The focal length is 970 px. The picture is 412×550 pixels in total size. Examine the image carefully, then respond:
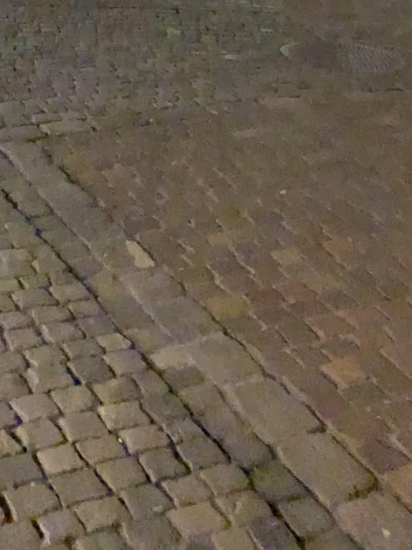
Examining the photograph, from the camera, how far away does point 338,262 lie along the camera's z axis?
3.00 m

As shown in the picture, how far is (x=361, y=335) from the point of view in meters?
2.62

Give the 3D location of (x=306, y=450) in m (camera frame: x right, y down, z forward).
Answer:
(0.23, 0.39, 2.18)

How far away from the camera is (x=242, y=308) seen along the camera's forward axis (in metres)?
2.73

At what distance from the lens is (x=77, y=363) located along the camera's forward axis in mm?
2440

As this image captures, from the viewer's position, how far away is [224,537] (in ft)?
6.29

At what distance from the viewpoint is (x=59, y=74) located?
4.66 metres

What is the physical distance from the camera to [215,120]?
13.7 ft

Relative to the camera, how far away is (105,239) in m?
3.09

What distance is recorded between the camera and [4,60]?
481cm

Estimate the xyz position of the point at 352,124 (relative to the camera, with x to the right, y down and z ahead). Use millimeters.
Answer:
(643, -659, 4227)

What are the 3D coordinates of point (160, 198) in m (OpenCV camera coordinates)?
(-0.16, -0.27, 3.41)
